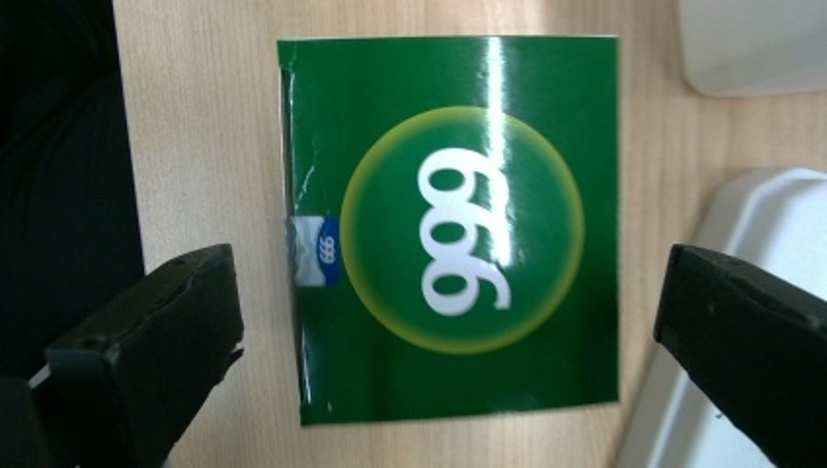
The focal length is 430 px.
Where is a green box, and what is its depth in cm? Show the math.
Location: (451, 131)
Edges: (446, 38), (467, 414)
Size in pixels = sqrt((467 - 446)**2 + (414 - 38)**2) = 377 px
Real size ~ 8.3 cm
Distance from the camera = focal length * real size / size in pixels = 430 * 8.3 / 377 = 9.5 cm
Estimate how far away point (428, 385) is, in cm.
9.5
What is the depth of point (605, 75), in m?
0.094
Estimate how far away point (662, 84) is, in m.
0.171
